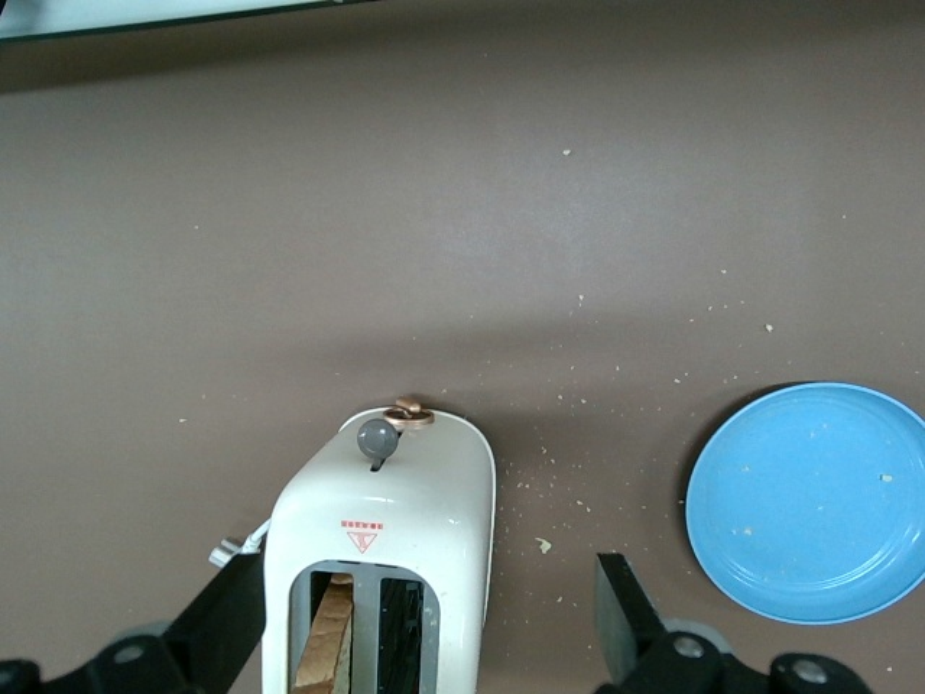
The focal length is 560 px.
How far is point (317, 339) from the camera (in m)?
0.47
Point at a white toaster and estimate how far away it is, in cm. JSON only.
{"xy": [389, 505], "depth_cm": 31.3}
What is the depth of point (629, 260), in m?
0.44
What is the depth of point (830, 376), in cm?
43.9
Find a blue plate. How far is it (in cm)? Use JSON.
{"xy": [808, 499], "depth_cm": 44.9}
